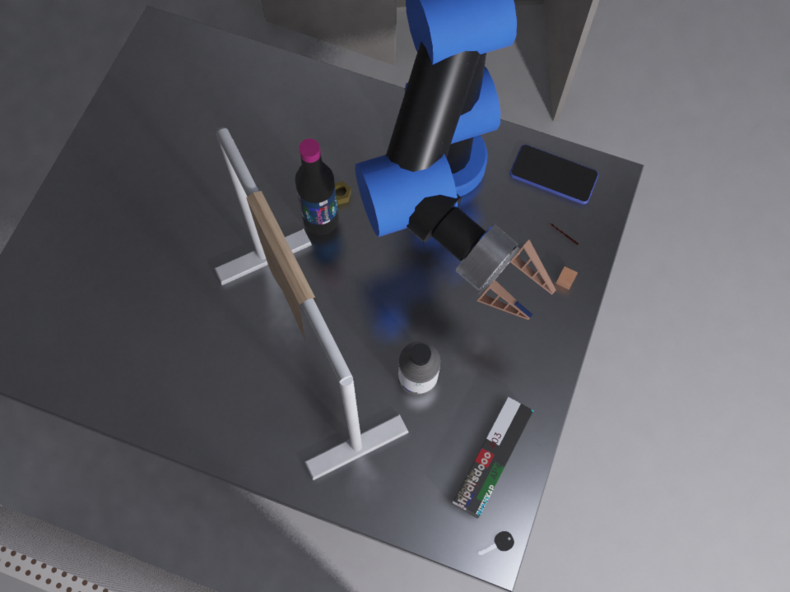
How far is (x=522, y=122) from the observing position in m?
2.273

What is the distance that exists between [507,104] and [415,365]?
123.1cm

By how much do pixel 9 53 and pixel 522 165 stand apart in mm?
1575

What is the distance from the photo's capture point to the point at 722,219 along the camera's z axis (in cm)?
217.7

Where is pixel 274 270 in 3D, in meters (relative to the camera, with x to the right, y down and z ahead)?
(-0.151, -0.032, 1.087)

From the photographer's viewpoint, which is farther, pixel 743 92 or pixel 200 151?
pixel 743 92

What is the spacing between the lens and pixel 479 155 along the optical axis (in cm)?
146.5

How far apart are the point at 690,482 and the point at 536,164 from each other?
88.9 centimetres

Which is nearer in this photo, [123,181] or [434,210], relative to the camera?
[434,210]

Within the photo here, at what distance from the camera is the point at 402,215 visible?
119.3 centimetres

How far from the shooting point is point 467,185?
1.447 meters

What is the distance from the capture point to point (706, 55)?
7.725 feet

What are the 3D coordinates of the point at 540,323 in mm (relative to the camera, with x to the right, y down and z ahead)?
(234, 44, 1395)

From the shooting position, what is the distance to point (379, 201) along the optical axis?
3.857 feet

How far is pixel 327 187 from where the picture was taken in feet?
4.326

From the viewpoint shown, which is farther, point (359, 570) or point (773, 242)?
point (773, 242)

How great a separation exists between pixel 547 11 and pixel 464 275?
1378 mm
